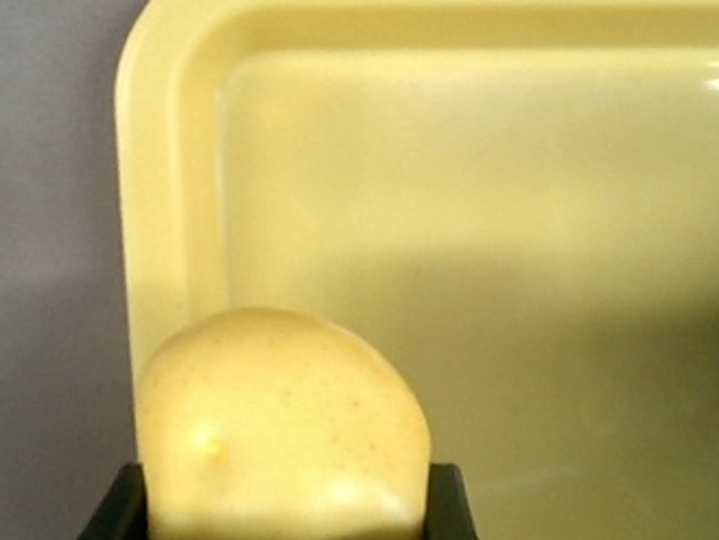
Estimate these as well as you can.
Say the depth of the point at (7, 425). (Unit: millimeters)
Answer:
241 mm
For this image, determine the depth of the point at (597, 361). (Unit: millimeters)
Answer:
265 mm
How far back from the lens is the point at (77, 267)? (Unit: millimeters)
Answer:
236 mm
